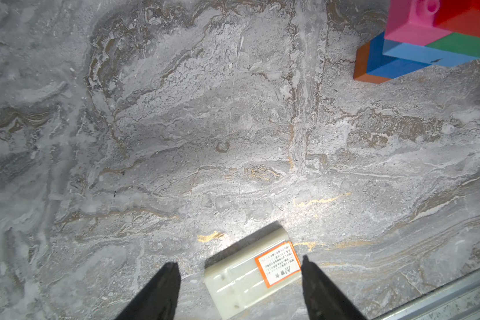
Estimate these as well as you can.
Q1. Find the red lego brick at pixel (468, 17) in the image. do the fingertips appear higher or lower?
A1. The fingertips are lower in the image.

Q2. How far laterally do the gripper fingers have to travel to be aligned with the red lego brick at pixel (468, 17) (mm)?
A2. It's 127 mm to the right.

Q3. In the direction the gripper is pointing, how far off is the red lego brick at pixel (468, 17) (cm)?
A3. Approximately 6.8 cm.

